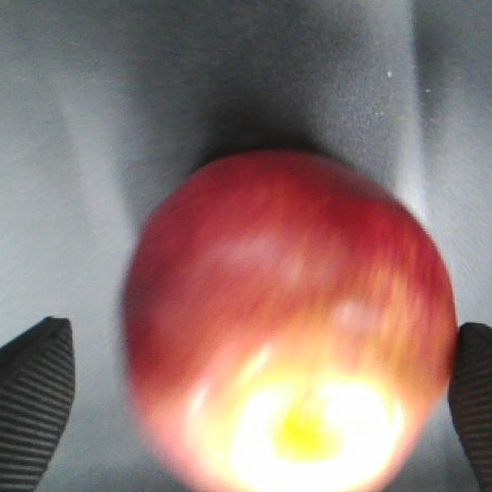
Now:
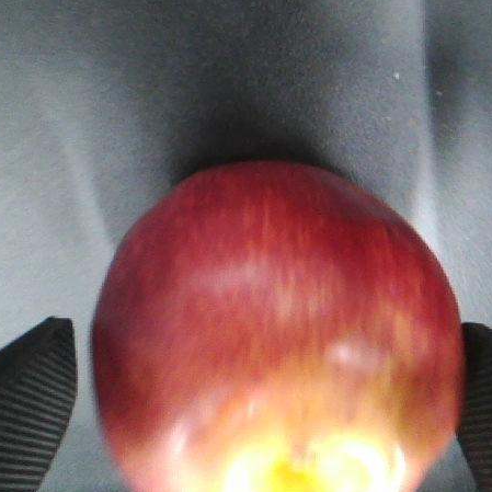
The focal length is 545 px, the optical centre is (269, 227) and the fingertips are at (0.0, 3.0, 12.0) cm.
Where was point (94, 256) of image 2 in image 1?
[111, 241]
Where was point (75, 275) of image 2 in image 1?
[91, 259]
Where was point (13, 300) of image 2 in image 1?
[32, 283]
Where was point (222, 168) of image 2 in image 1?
[234, 157]
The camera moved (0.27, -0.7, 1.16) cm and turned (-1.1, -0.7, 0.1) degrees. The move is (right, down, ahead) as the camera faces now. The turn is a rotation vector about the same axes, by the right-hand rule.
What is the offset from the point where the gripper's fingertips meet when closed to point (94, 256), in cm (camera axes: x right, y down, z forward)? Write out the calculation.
In image 1: (111, 241)
Lens distortion: small
With the camera's turn undone = (111, 241) rotated by (1.1, 0.7, -0.1) degrees = (118, 231)
Shift in y = 231 - 256 = -25 px
Pixels from centre = 231 - 227 = 4 px
Depth = (focal length · move down - pixels from centre · move ahead) / shift = (545 · (-0.7) - 4 · 1.16) / (-25) = (-381.5 - 4.64) / (-25) = -386.14 / (-25) = 15.4 cm
Right of the camera = (x - centre x) · depth / focal length = (94 - 269) · 15.4 / 545 = -4.9 cm
Down from the camera = (y - centre y) · depth / focal length = (256 - 227) · 15.4 / 545 = 0.8 cm
Offset = (right, down, depth) - fingertips = (-4.9, 0.8, 15.4) - (0.0, 3.0, 12.0) = (-4.9, -2.2, 3.4) cm
Between the fingers? no
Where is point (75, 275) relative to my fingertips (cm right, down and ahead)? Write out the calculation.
In image 1: (91, 259)
Lens distortion: small
With the camera's turn undone = (91, 259) rotated by (1.1, 0.7, -0.1) degrees = (99, 249)
Shift in y = 249 - 275 = -26 px
Pixels from centre = 249 - 227 = 22 px
Depth = (focal length · move down - pixels from centre · move ahead) / shift = (545 · (-0.7) - 22 · 1.16) / (-26) = (-381.5 - 25.52) / (-26) = -407.02 / (-26) = 15.7 cm
Right of the camera = (x - centre x) · depth / focal length = (75 - 269) · 15.7 / 545 = -5.6 cm
Down from the camera = (y - centre y) · depth / focal length = (275 - 227) · 15.7 / 545 = 1.4 cm
Offset = (right, down, depth) - fingertips = (-5.6, 1.4, 15.7) - (0.0, 3.0, 12.0) = (-5.6, -1.6, 3.7) cm
Between the fingers? no
